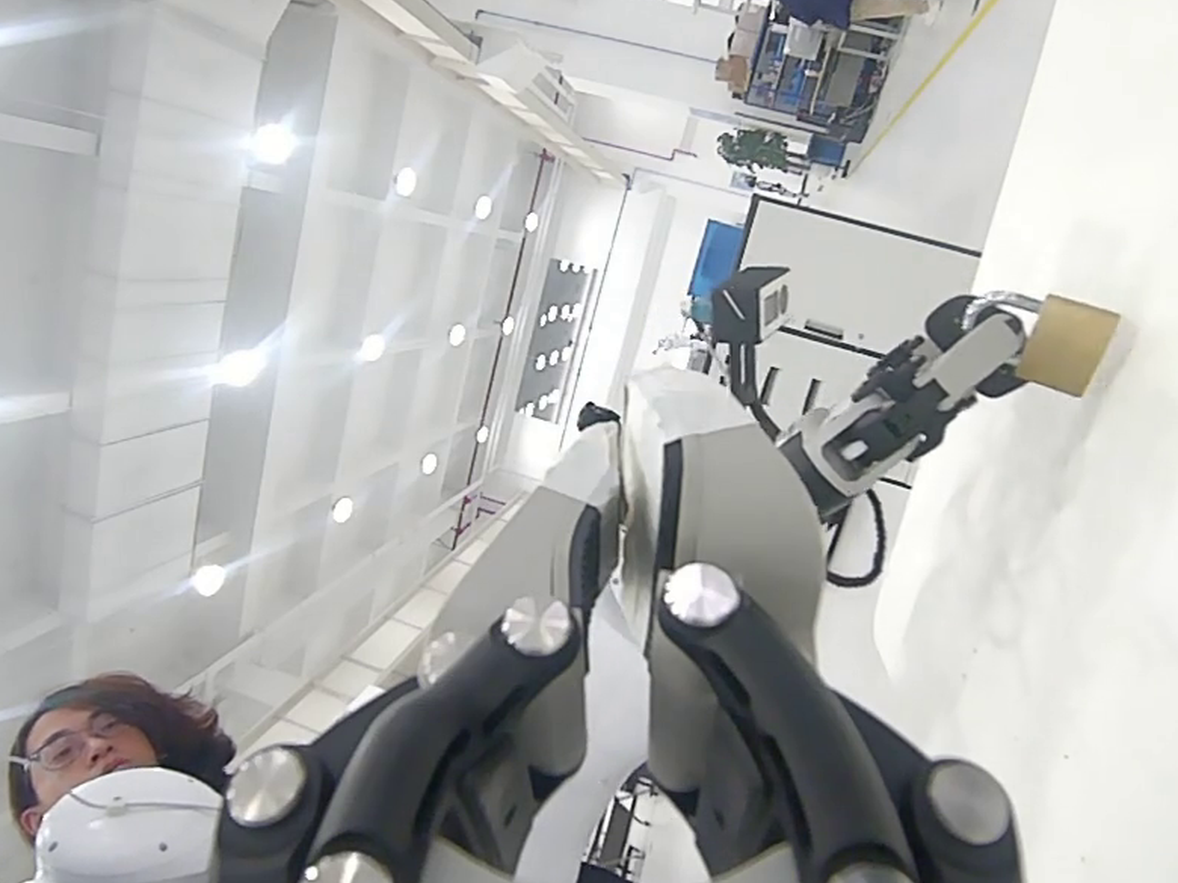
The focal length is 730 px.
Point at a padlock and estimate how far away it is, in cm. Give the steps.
Location: (1077, 344)
Edge pixels: (1055, 389), (1083, 303)
Apparent size = √((1083 − 1055)² + (389 − 303)²) = 90 px
Physical size ≈ 4.1 cm
Distance from the camera = focal length × physical size ÷ apparent size = 730 × 4.1 ÷ 90 = 33.3 cm
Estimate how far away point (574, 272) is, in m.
6.11
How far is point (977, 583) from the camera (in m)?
0.41
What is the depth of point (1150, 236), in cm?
31.7
